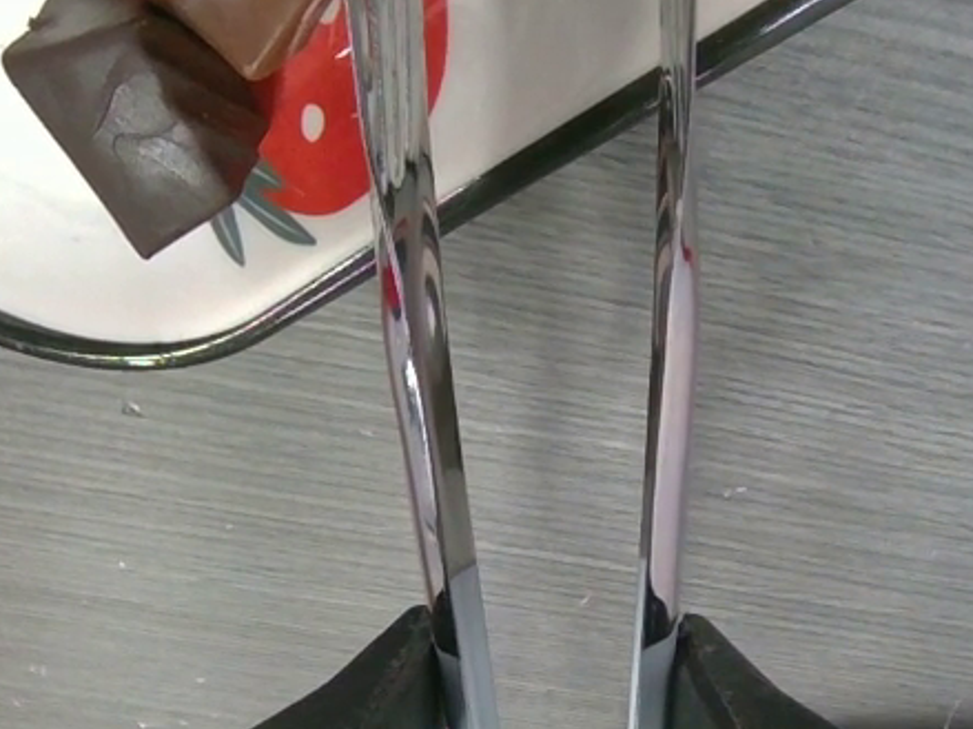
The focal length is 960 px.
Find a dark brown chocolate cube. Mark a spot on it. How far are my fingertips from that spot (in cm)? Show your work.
Where the fingertips would meet: pixel (551, 623), depth ≈ 14.9 cm
Dark brown chocolate cube: pixel (140, 109), depth ≈ 10.8 cm
Ahead = object depth − fingertip depth = 10.8 − 14.9 = -4.1 cm
Right of the fingertips ≈ -4.6 cm
Down from the fingertips ≈ -6.3 cm
Distance = √(ahead² + right² + down²) = √((-4.1)² + (-4.6)² + (-6.3)²) = 8.8 cm
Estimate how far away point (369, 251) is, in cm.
13.4
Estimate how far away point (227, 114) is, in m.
0.114
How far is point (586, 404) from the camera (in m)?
0.176
